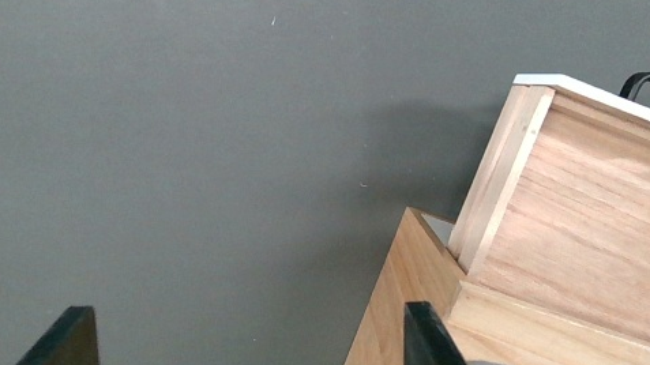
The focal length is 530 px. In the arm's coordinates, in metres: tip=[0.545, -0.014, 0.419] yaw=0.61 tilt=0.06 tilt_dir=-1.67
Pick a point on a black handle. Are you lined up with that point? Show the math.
Black handle: pixel (638, 79)
Going straight down, the gripper lands at: (292, 142)
Offset right in the picture ≈ 0.283 m
Offset up in the picture ≈ 0.070 m
Picture right, in the arm's axes = (cos(yaw), sin(yaw)) = (cos(0.61), sin(0.61)) = (0.820, 0.573)
Picture up, in the arm's axes = (-sin(yaw), cos(yaw)) = (-0.573, 0.820)
Move = offset right · picture right + offset up · picture up = 0.283 · (0.820, 0.573) + 0.070 · (-0.573, 0.820) = (0.192, 0.220) m
Target = tip + move = (0.545, -0.014) + (0.192, 0.220) = (0.737, 0.206) m
Length of the move = √(0.192² + 0.220²) = 0.292 m
Lined up (within 0.02 m)? 0.292 ≥ 0.02, so no
